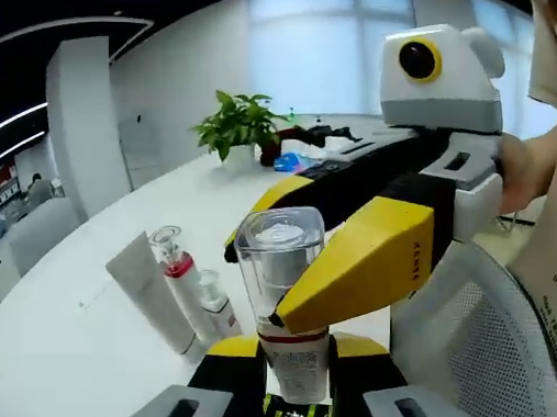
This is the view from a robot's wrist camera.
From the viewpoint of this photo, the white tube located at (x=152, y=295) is 20.1 centimetres away.
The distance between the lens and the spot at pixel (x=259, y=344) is 8.8 centimetres.
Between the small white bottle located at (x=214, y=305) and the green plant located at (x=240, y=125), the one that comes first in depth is the small white bottle.
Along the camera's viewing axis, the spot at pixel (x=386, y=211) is 6.2 centimetres out.
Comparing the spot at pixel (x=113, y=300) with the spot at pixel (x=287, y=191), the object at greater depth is the spot at pixel (x=113, y=300).
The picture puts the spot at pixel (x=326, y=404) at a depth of 18.3 centimetres.
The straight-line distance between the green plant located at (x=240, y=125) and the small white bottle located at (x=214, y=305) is 79.2 centimetres.
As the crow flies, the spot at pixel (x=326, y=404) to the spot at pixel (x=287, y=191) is 23.9 centimetres.
